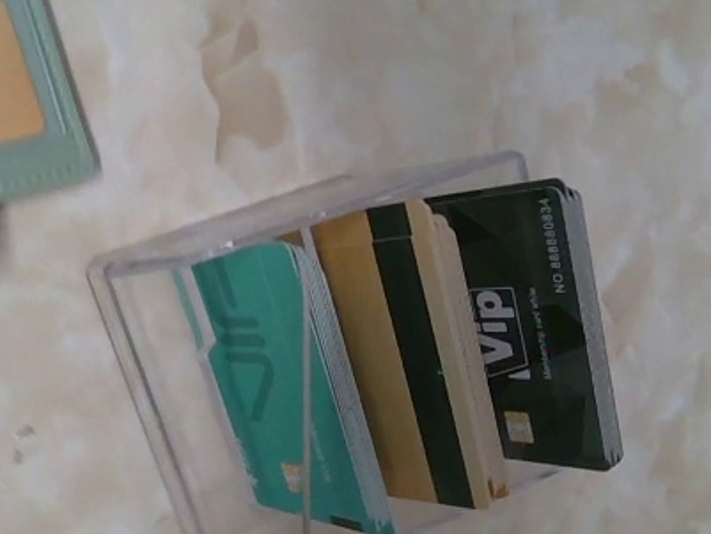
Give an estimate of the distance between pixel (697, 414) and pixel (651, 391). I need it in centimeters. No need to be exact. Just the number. 4
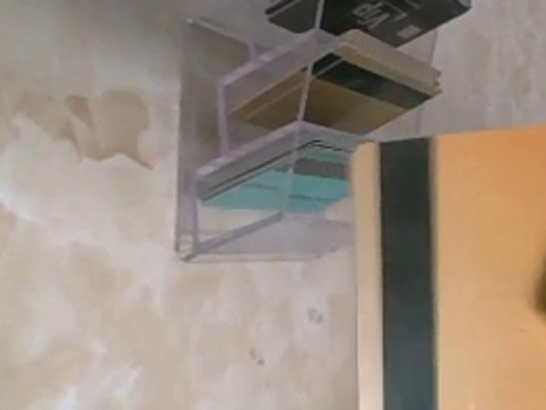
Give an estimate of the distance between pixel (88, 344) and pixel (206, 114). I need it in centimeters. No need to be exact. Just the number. 10
